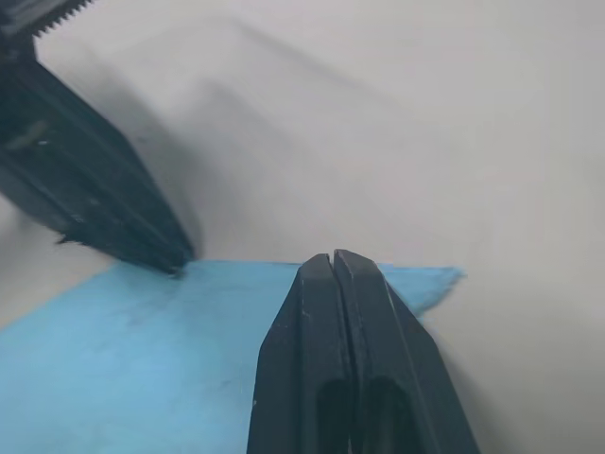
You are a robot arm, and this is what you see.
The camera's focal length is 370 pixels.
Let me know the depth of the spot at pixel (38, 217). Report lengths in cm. 10.2 centimeters
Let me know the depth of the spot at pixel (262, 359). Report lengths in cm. 6.2 centimeters
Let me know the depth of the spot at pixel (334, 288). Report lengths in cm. 7.3 centimeters
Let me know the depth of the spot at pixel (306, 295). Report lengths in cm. 7.1 centimeters
